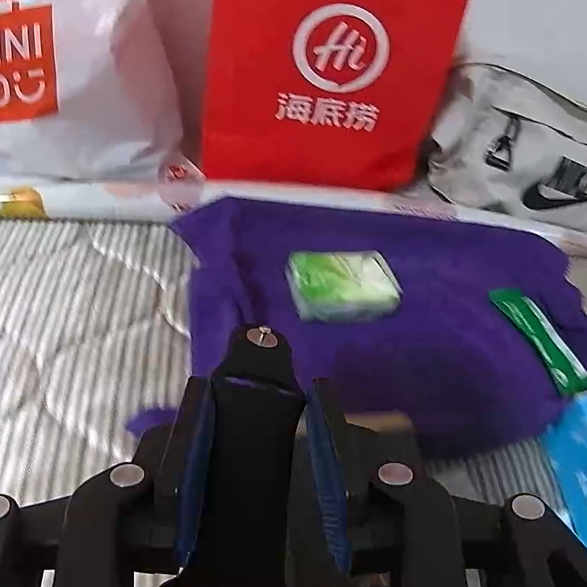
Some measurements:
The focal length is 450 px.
gripper aperture needed for the green tissue packet at pixel [331, 286]? 5.2 centimeters
Length of the straight line joining the purple towel at pixel [444, 361] and the green tissue packet at pixel [331, 286]? 10.5 centimeters
Report the depth value at the purple towel at pixel [444, 361]. 31.1 centimeters
